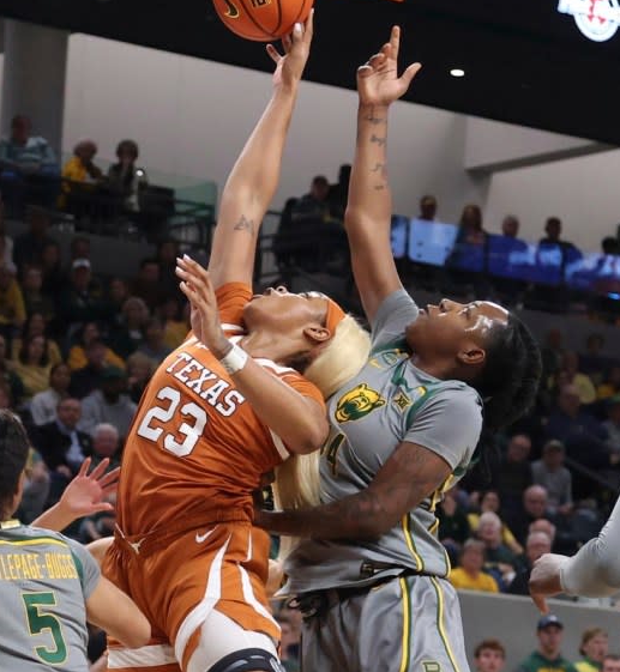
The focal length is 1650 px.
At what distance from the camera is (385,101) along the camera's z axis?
4.54 meters

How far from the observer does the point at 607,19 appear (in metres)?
12.9

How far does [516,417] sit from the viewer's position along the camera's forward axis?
13.8ft

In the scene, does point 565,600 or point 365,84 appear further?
point 565,600

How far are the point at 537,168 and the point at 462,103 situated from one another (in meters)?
6.64

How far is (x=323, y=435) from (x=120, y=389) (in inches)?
301

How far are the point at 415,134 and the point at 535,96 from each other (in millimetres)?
5862

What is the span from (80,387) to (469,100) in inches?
188

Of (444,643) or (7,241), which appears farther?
(7,241)

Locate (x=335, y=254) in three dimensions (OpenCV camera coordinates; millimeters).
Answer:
(226, -731, 14814)

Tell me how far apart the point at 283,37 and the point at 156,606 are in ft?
5.67

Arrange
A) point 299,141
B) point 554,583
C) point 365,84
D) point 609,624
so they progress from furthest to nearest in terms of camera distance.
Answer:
point 299,141
point 609,624
point 365,84
point 554,583

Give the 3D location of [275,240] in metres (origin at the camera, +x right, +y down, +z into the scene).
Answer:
(-0.32, -0.88, 15.19)

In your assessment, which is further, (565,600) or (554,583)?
(565,600)

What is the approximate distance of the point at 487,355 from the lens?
4069 mm

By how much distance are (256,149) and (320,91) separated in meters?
15.0

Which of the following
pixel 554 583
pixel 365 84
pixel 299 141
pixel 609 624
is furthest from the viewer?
pixel 299 141

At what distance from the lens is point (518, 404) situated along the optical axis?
4213 millimetres

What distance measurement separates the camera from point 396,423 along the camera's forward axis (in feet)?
13.0

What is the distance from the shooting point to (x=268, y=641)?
144 inches

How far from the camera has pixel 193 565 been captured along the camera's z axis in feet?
12.3

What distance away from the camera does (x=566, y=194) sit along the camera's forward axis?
68.1 feet

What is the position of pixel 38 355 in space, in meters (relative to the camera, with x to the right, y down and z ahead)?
(-1.90, 0.13, 11.56)
